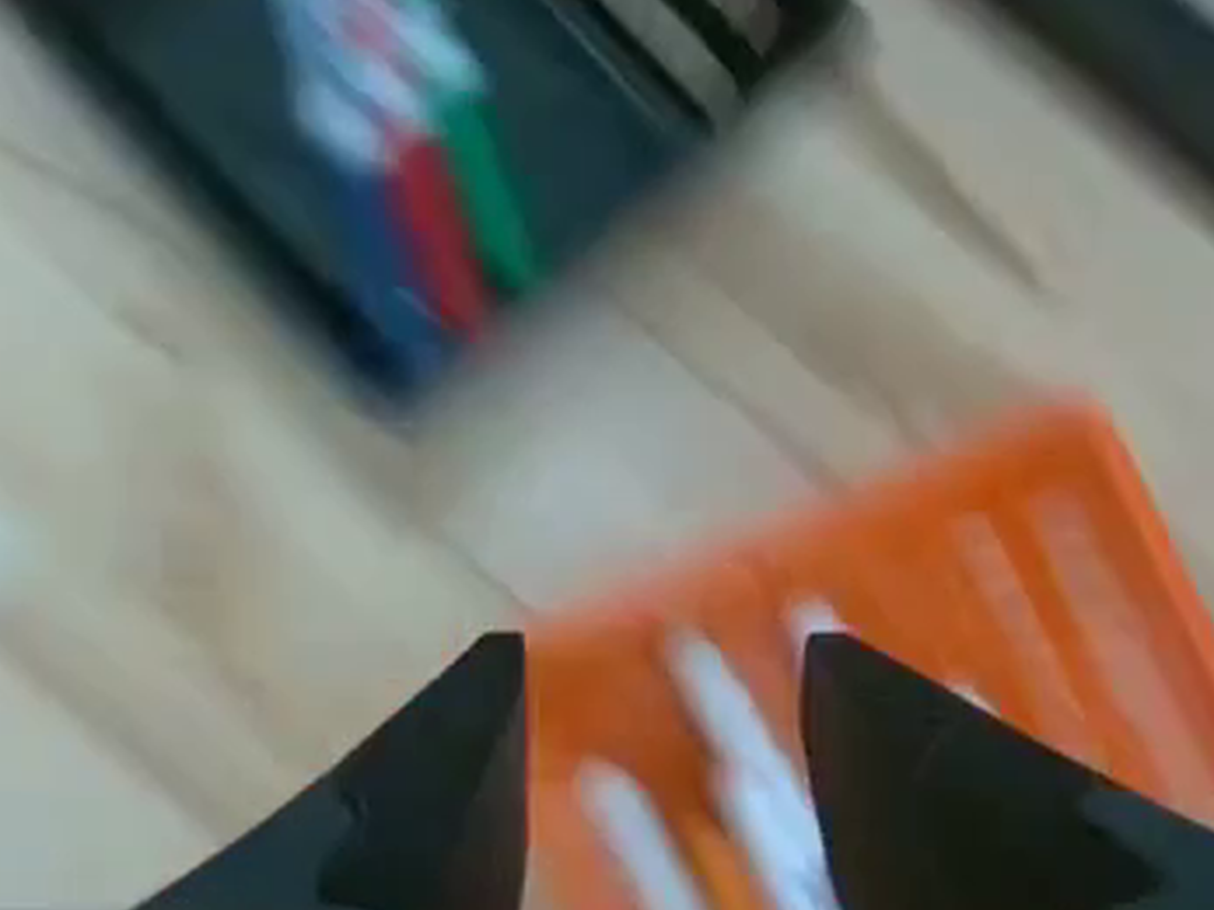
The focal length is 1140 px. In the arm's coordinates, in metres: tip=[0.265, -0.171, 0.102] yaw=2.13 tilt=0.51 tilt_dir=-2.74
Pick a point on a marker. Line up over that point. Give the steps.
Marker: pixel (610, 785)
Spot straight below the gripper: (558, 653)
Offset right in the picture ≈ 0.009 m
Offset up in the picture ≈ -0.025 m
Picture right, in the arm's axes = (cos(yaw), sin(yaw)) = (cos(2.13), sin(2.13)) = (-0.531, 0.848)
Picture up, in the arm's axes = (-sin(yaw), cos(yaw)) = (-0.848, -0.531)
Move = offset right * picture right + offset up * picture up = 0.009 * (-0.531, 0.848) + (-0.025) * (-0.848, -0.531) = (0.016, 0.021) m
New position = tip + move = (0.265, -0.171) + (0.016, 0.021) = (0.281, -0.150) m
Distance to move = sqrt(0.016^2 + 0.021^2) = 0.026 m
Lined up already (within 0.02 m)? 0.026 >= 0.02, so no
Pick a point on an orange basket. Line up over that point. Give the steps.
Orange basket: pixel (991, 561)
Spot straight below the gripper: (558, 653)
Offset right in the picture ≈ 0.084 m
Offset up in the picture ≈ 0.018 m
Picture right, in the arm's axes = (cos(yaw), sin(yaw)) = (cos(2.13), sin(2.13)) = (-0.531, 0.848)
Picture up, in the arm's axes = (-sin(yaw), cos(yaw)) = (-0.848, -0.531)
Move = offset right * picture right + offset up * picture up = 0.084 * (-0.531, 0.848) + 0.018 * (-0.848, -0.531) = (-0.060, 0.062) m
New position = tip + move = (0.265, -0.171) + (-0.060, 0.062) = (0.205, -0.109) m
Distance to move = sqrt((-0.060)^2 + 0.062^2) = 0.086 m
Lined up already (within 0.02 m)? 0.086 >= 0.02, so no
